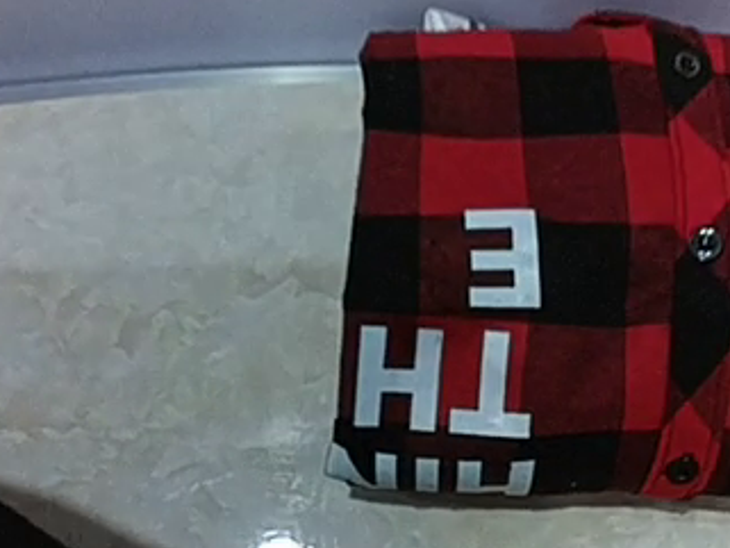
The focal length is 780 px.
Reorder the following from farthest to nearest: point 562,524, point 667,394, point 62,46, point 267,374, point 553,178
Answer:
1. point 62,46
2. point 267,374
3. point 562,524
4. point 553,178
5. point 667,394

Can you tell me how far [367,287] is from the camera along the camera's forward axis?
266 mm

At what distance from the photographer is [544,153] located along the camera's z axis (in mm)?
284

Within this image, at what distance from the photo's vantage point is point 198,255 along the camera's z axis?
36.3 cm

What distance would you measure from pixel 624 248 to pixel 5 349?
0.924 feet

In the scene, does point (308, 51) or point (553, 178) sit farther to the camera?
point (308, 51)

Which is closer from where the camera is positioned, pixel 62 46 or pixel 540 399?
pixel 540 399

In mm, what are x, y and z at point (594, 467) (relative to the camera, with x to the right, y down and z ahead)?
(82, 69, 263)

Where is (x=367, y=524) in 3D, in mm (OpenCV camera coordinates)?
(0, 102, 305)

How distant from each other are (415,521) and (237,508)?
0.243ft

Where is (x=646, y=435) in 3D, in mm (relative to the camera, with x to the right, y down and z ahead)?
(99, 56, 256)

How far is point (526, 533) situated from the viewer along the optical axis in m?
0.300

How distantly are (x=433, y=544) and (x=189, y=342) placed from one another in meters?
0.139

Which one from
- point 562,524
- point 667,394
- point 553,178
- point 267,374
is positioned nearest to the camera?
point 667,394

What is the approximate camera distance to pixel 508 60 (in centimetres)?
30.3

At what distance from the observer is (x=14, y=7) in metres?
0.378

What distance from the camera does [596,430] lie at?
25.6 centimetres

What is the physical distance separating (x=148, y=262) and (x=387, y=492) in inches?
6.17

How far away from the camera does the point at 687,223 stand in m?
0.265

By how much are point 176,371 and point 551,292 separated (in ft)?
0.561

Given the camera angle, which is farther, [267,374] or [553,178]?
[267,374]

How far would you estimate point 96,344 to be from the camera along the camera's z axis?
346 millimetres

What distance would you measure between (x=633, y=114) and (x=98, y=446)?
26.4 cm
